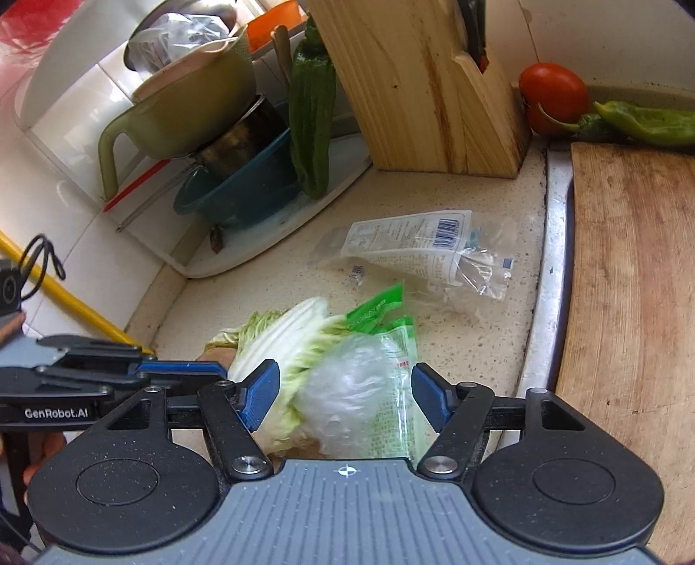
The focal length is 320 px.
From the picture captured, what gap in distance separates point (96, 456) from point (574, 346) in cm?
17.9

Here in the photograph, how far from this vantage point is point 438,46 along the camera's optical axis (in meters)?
0.165

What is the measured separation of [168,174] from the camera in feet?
1.151

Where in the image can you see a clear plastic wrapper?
(426, 247)

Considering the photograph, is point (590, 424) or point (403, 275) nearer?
point (590, 424)

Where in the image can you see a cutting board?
[634, 283]

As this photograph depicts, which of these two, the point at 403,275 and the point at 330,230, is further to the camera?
the point at 330,230

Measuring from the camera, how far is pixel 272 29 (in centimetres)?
29.3

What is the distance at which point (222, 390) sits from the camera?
0.090 metres

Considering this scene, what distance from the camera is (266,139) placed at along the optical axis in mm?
333

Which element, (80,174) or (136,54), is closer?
(136,54)

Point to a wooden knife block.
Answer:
(416, 87)

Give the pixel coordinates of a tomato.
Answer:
(552, 95)

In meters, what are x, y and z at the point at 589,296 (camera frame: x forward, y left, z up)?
(0.132, -0.123, -0.001)

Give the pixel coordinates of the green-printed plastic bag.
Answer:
(401, 390)

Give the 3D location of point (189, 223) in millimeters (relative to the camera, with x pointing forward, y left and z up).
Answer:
(423, 226, 102)

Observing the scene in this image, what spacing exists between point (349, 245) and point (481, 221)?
107 mm

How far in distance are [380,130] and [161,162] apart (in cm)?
25.5

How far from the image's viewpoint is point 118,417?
6.6cm

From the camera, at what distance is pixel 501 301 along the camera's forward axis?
18.3cm

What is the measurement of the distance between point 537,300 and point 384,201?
0.176 m

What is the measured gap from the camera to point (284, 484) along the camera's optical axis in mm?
52
